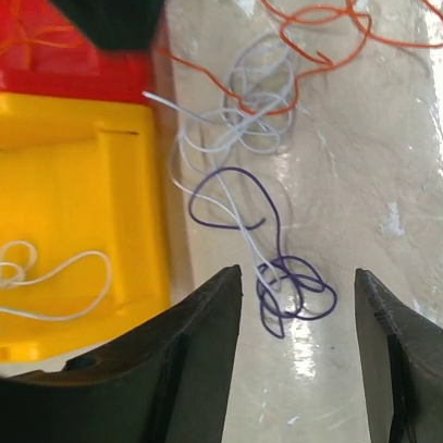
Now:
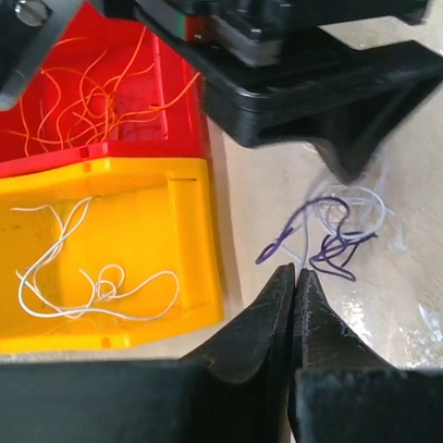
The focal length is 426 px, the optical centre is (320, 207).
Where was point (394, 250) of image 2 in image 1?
[388, 234]
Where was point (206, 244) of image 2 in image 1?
[149, 219]
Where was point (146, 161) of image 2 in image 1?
[65, 103]
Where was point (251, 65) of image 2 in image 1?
moved
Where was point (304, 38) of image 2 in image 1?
moved
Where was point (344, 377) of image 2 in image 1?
on the gripper
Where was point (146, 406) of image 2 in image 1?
on the gripper
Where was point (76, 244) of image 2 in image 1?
out of view
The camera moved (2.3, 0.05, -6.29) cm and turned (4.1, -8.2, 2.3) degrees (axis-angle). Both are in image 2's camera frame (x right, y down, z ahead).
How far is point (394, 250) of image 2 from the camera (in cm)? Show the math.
Same point in image 1: (388, 234)
Lens distortion: small
Corrected for the turn = (388, 234) rotated by (-4.1, 8.2, -2.3) degrees = (455, 262)
Parallax in x = 455 - 394 = 61 px
Pixels from centre = 455 - 320 = 135 px
Depth = (focal length × move right - pixels from centre × move ahead) / parallax = (426 × 2.3 - 135 × (-6.29)) / 61 = (979.8 - (-849.15)) / 61 = 1828.95 / 61 = 30.0 cm
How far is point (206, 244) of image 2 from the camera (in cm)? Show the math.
Same point in image 1: (149, 219)
Lens distortion: small
Corrected for the turn = (149, 219) rotated by (-4.1, 8.2, -2.3) degrees = (217, 254)
Parallax in x = 217 - 206 = 11 px
Pixels from centre = 217 - 320 = -103 px
Depth = (focal length × move right - pixels from centre × move ahead) / parallax = (426 × 2.3 - (-103) × (-6.29)) / 11 = (979.8 - 647.87) / 11 = 331.93 / 11 = 30.2 cm
